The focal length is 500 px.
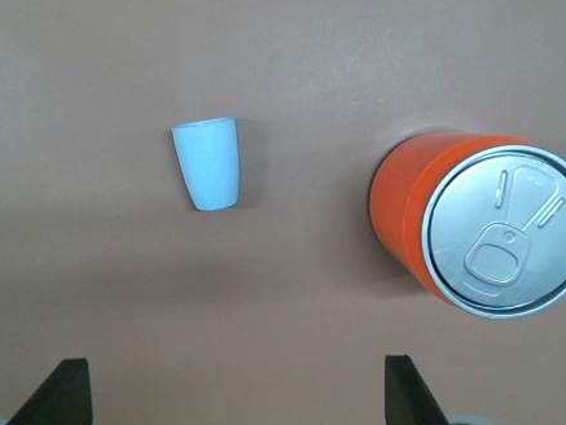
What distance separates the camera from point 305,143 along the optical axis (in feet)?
2.147

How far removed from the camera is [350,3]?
0.622m

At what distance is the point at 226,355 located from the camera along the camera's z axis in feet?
2.312

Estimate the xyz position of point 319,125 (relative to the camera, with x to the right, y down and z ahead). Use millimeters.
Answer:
(47, -114, 650)

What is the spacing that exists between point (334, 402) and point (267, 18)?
52.9cm

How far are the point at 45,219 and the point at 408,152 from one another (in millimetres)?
478

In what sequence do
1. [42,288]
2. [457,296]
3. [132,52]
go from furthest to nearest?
[42,288] > [132,52] > [457,296]

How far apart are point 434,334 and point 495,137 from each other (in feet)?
1.062

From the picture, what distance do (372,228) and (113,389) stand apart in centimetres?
42.4

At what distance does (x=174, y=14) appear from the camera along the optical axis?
0.621 meters

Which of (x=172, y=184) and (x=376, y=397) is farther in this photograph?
(x=376, y=397)

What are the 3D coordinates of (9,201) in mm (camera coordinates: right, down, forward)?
(-366, -15, 659)

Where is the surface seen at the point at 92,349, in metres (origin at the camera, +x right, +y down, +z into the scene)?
(-0.264, 0.189, 0.699)

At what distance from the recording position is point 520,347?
0.710 m

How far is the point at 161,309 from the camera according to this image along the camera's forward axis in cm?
69.1

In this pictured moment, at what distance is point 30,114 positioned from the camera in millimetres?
639

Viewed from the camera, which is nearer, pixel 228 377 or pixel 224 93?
pixel 224 93

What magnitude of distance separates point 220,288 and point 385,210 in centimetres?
25.2

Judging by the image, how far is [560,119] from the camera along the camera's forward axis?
65.4 cm

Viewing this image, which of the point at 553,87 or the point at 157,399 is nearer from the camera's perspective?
the point at 553,87

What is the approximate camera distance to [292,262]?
68.3 cm

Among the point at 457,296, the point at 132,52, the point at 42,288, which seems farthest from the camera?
the point at 42,288

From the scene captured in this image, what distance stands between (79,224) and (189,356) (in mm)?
236
